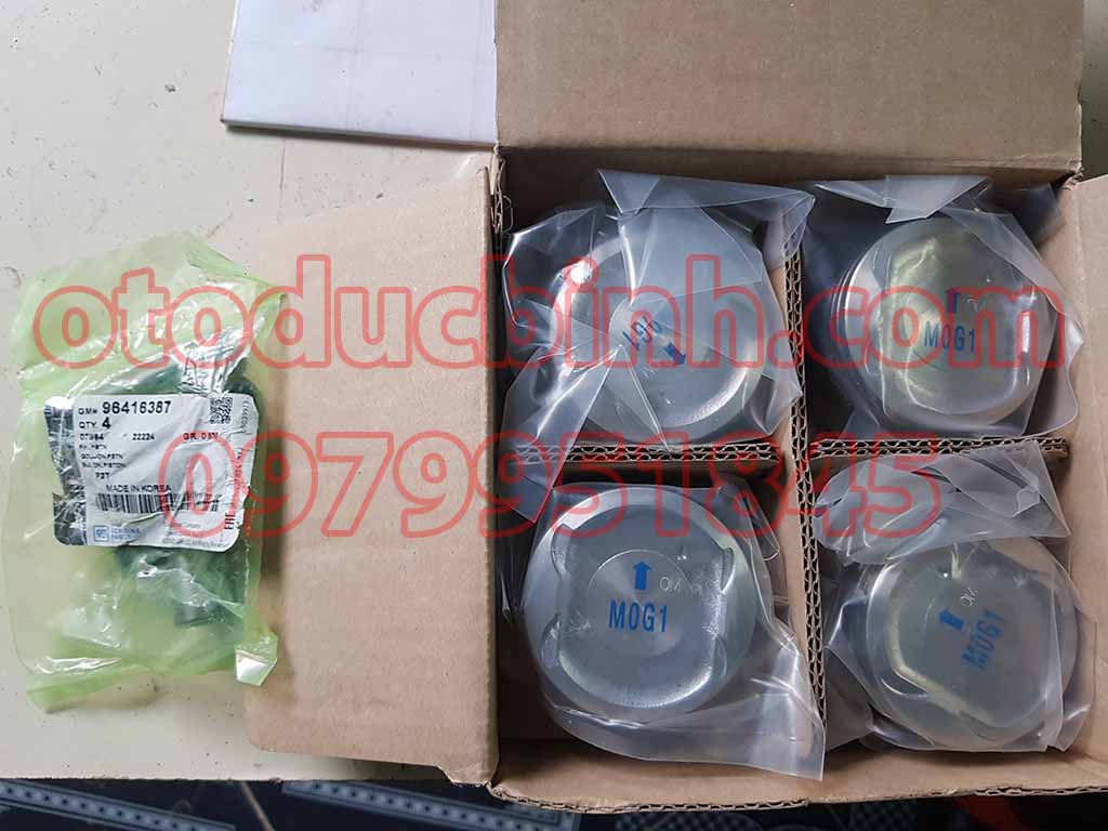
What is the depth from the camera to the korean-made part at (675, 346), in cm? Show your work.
Opposite edges: (810, 195), (511, 508)
Physical span across the line of sight ~ 16.4 cm
Apparent span = sqrt((810 - 511)**2 + (508 - 195)**2) = 433 px
Focal length ~ 830 px
Distance from the camera = focal length * physical span / apparent span = 830 * 16.4 / 433 = 31.4 cm
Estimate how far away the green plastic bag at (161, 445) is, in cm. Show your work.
Opposite edges: (143, 244), (134, 697)
Physical span across the line of sight ~ 17.0 cm
Apparent span = sqrt((143 - 134)**2 + (697 - 244)**2) = 453 px
Distance from the camera = focal length * physical span / apparent span = 830 * 17.0 / 453 = 31.1 cm
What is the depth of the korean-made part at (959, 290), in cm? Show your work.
Opposite edges: (805, 322), (1080, 322)
Physical span across the line of sight ~ 10.8 cm
Apparent span = 1080 - 805 = 275 px
Distance from the camera = focal length * physical span / apparent span = 830 * 10.8 / 275 = 32.6 cm
